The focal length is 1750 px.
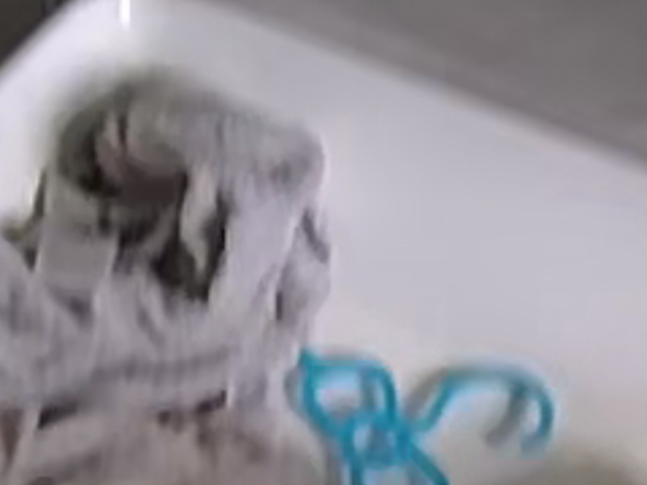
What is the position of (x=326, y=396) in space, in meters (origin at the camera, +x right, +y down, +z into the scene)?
(0.001, 0.068, 0.776)

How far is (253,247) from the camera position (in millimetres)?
688

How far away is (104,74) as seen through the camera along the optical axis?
0.778 meters

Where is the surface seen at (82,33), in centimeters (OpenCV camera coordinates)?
(-10.6, -9.2, 76.3)

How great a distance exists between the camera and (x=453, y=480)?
77.4 cm

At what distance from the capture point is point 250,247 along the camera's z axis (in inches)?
27.08

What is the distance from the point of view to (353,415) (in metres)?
0.772

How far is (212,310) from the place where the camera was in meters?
0.684

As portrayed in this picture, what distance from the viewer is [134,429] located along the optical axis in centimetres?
69.1

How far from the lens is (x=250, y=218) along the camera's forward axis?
68.8 centimetres

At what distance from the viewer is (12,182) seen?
0.741m
